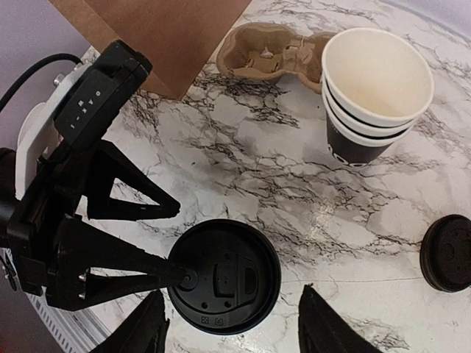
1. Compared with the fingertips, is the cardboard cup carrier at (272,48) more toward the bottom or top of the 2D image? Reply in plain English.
The cardboard cup carrier at (272,48) is nearer the top of the 2D image than the fingertips.
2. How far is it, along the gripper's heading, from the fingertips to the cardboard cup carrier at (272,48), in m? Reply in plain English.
Depth-wise, along the approach, the cardboard cup carrier at (272,48) lies in front of the fingers by 0.325m.
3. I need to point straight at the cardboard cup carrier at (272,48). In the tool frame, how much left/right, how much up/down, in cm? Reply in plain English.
To center the cardboard cup carrier at (272,48) on the tool axis, the gripper moves 6.4cm to the right and 10.5cm up.
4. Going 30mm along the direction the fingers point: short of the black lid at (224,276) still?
yep
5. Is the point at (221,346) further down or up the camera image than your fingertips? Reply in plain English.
In the camera image, the point at (221,346) appears further down.
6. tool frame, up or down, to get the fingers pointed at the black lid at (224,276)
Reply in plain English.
In the gripper's frame, the vertical direction toward the black lid at (224,276) is down.
